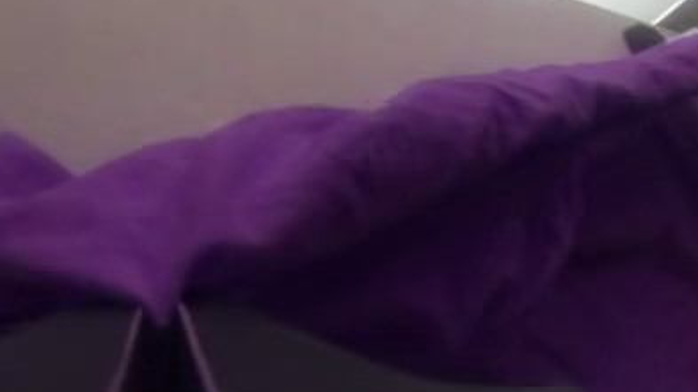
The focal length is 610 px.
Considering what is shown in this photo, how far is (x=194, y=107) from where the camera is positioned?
230 mm

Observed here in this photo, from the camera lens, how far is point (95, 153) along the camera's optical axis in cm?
19.7

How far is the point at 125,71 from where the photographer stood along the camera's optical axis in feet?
0.714

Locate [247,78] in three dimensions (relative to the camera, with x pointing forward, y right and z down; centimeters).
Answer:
(25.3, -4.2, -4.9)

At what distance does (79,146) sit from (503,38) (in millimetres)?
313

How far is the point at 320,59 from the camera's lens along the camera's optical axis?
286 mm

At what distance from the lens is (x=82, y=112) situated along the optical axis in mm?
200

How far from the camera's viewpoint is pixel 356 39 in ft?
1.016

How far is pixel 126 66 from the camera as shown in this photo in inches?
8.64

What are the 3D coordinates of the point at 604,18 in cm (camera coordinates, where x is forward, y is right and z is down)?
(59.0, 28.1, -17.2)

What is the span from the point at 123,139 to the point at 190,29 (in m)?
0.067

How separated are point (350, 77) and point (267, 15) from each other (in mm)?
50

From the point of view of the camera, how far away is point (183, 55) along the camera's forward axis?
0.238 metres

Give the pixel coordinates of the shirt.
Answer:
(450, 164)
